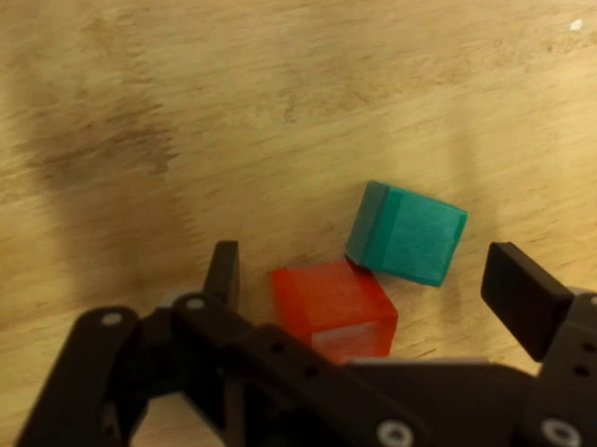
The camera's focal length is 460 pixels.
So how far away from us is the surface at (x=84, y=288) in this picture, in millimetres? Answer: 189
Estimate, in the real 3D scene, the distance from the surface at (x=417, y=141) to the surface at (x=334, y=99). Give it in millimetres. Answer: 41
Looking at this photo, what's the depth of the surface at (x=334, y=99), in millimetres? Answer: 191
